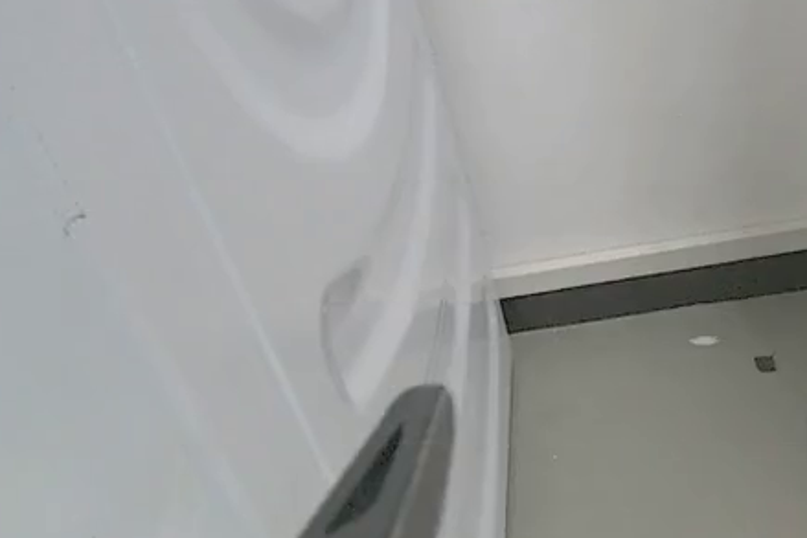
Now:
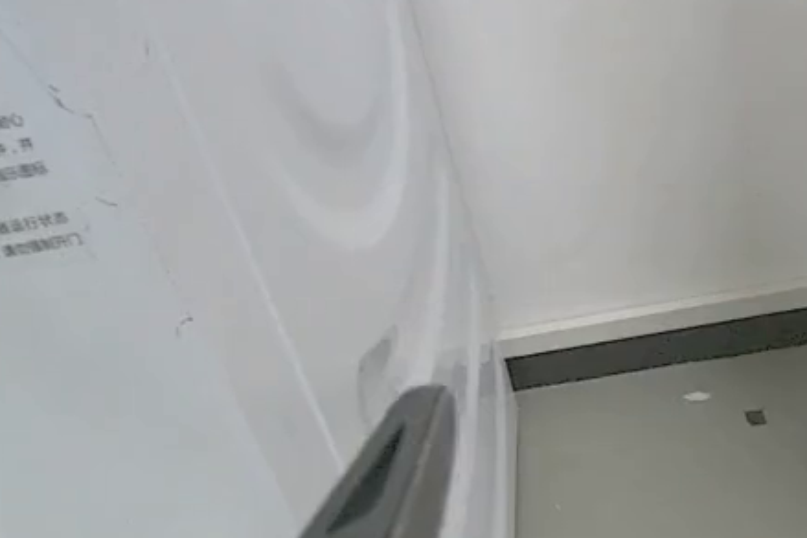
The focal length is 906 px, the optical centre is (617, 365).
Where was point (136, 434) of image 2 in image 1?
[29, 364]
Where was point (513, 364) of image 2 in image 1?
[508, 305]
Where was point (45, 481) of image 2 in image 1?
out of view
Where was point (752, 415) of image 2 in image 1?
[762, 361]
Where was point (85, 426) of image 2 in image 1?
out of view
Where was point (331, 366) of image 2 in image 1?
[287, 291]
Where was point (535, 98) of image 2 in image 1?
[532, 10]
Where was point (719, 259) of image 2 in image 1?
[730, 193]
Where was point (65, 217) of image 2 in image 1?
out of view
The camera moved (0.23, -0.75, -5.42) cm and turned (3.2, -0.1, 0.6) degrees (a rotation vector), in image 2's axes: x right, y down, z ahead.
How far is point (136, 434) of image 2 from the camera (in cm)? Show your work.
In image 1: (29, 364)
Lens distortion: small
With the camera's turn undone = (29, 364) rotated by (-3.2, 0.1, -0.6) degrees = (31, 421)
Parallax in x = 31 - 136 = -105 px
Pixels from centre = 31 - 617 = -586 px
Depth = (focal length * move right - pixels from centre * move ahead) / parallax = (906 * 0.23 - (-586) * (-5.42)) / (-105) = (208.38 - 3176.12) / (-105) = -2967.74 / (-105) = 28.3 cm
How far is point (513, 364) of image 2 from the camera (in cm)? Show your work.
In image 1: (508, 305)
Lens distortion: small
With the camera's turn undone = (508, 305) rotated by (-3.2, 0.1, -0.6) degrees = (509, 357)
Parallax in y = 357 - 364 = -7 px, too small to triangulate
Estimated depth ~ 90.3 cm
